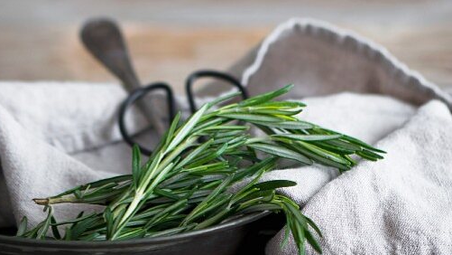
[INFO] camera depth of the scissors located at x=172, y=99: 0.901 m
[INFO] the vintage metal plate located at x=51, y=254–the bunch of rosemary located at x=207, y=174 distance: 0.092 m
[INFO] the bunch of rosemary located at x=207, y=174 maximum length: 0.181 m
